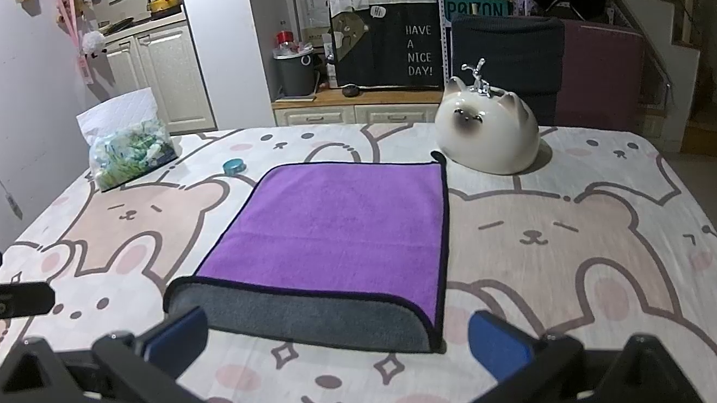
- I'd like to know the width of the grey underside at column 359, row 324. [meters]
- 0.046 meters
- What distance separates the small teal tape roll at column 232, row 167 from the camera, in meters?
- 0.692 meters
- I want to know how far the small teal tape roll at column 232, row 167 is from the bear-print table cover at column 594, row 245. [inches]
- 22.9 inches
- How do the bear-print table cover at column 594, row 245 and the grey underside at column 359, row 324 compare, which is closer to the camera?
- the grey underside
